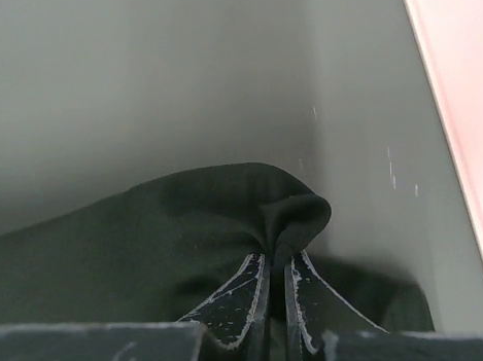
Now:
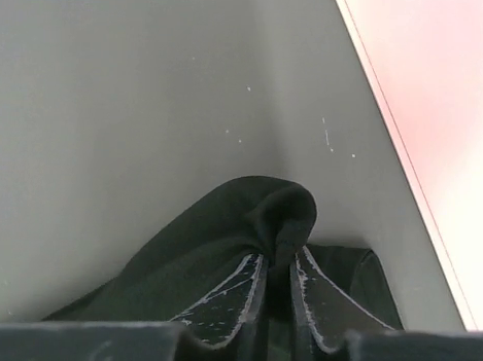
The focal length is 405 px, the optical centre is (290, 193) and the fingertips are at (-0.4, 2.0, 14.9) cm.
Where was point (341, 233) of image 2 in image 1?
[386, 263]
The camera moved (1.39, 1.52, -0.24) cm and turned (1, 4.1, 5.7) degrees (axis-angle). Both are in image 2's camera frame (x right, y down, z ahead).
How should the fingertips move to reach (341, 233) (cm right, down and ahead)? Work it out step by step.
Match in image 1: (386, 263)
Lens distortion: small
Without the rotation = (386, 263) rotated by (-1, -4.1, -5.7) degrees = (363, 261)
Disparity in y = 261 - 233 = 28 px
Pixels from centre = 261 - 193 = 68 px
Depth = (focal length * move down - pixels from centre * move ahead) / disparity = (405 * 1.52 - 68 * (-0.24)) / 28 = (615.6 - (-16.32)) / 28 = 631.92 / 28 = 22.6 cm
Right of the camera = (x - centre x) * depth / focal length = (341 - 290) * 22.6 / 405 = 2.8 cm
Down from the camera = (y - centre y) * depth / focal length = (233 - 193) * 22.6 / 405 = 2.2 cm
From the fingertips = (right, down, depth) - fingertips = (2.8, 2.2, 22.6) - (-0.4, 2.0, 14.9) = (3.2, 0.2, 7.7) cm
Would closing now pinch that exact spot? no
